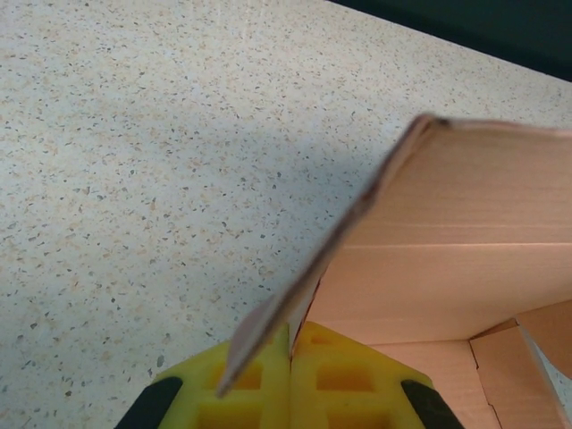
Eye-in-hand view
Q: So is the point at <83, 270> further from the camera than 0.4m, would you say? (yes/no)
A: no
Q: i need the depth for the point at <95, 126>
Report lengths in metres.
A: around 0.239m
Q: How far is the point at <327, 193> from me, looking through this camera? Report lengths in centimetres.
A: around 25.4cm
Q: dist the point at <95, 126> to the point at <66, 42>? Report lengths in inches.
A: around 3.7in
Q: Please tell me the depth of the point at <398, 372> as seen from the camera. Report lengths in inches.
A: around 2.5in
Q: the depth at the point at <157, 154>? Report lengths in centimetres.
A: around 23.9cm
